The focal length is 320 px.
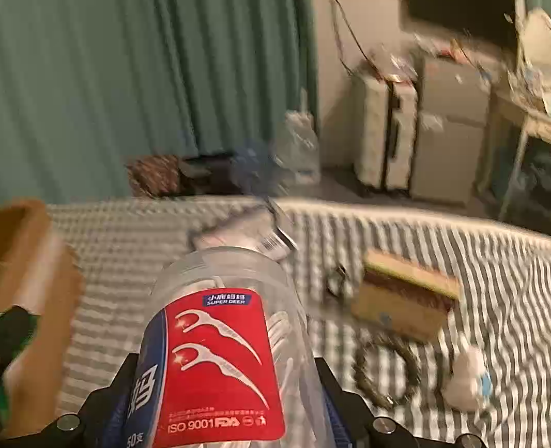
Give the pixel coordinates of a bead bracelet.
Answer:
[385,371]

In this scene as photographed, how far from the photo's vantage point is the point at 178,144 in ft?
6.54

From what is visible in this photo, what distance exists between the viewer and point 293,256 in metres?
0.40

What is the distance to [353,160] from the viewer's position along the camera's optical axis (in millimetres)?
1950

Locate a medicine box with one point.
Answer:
[408,299]

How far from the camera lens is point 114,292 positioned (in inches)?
14.39

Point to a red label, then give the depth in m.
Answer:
(222, 376), 0.069 m

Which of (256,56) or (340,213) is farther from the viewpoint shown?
(256,56)

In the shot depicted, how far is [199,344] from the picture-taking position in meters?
0.08

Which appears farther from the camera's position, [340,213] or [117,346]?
[340,213]

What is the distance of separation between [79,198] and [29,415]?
1.07m

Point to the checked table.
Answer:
(511,345)

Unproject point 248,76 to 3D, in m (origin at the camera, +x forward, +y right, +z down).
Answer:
(1.834, -0.136, -0.925)

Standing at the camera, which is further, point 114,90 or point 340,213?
point 114,90

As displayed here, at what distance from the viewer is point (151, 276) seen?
0.38 m

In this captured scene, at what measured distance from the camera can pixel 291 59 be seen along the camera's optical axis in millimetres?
1737

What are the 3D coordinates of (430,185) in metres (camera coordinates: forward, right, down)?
(1.601, 0.850, -0.234)

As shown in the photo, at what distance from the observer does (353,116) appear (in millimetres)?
1811

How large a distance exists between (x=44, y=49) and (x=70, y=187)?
21.75 inches

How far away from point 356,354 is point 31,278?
336 millimetres

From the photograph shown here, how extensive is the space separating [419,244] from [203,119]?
6.203 ft
